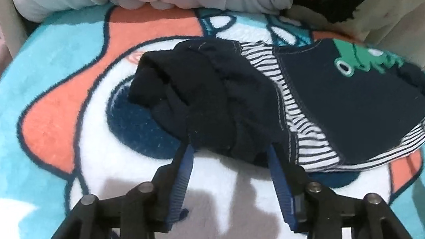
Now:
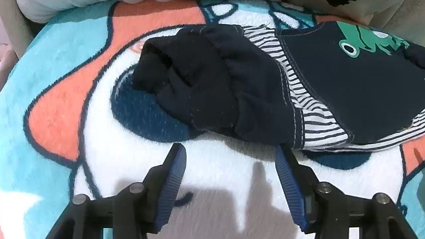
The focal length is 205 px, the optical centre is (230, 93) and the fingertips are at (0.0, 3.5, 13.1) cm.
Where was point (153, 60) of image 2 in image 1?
[150, 74]
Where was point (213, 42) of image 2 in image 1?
[212, 61]
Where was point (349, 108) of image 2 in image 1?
[342, 129]
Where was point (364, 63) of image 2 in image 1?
[358, 82]
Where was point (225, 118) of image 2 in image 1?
[222, 140]
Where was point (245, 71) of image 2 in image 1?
[243, 94]
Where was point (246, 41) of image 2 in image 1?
[245, 62]
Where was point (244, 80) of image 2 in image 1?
[242, 102]
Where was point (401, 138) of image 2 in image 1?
[389, 158]
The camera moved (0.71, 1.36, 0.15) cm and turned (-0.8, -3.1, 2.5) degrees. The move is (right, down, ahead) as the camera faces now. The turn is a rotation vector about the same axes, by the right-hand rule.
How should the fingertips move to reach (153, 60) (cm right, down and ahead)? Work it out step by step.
Same point in image 1: (150, 74)
Lens distortion: too large to triangulate
Estimated depth ~ 16.8 cm
Right of the camera ~ -6.7 cm
Down from the camera ~ -2.9 cm
Offset = (right, down, depth) - fingertips = (-6.7, -2.9, 16.8) - (0.0, 3.5, 13.1) = (-6.7, -6.4, 3.7) cm
Between the fingers? no
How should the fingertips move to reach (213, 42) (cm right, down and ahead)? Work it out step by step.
Same point in image 1: (212, 61)
Lens distortion: small
Corrected for the turn = (212, 61) rotated by (0.8, 3.1, -2.5) degrees = (222, 59)
Shift in y = 59 - 42 = 17 px
Pixels from centre = 59 - 93 = -34 px
Depth = (focal length * move down - pixels from centre * move ahead) / shift = (205 * 1.36 - (-34) * 0.15) / 17 = (278.8 - (-5.1)) / 17 = 283.9 / 17 = 16.7 cm
Right of the camera ~ -1.5 cm
Down from the camera ~ -4.3 cm
Offset = (right, down, depth) - fingertips = (-1.5, -4.3, 16.7) - (0.0, 3.5, 13.1) = (-1.5, -7.8, 3.6) cm
Between the fingers? no
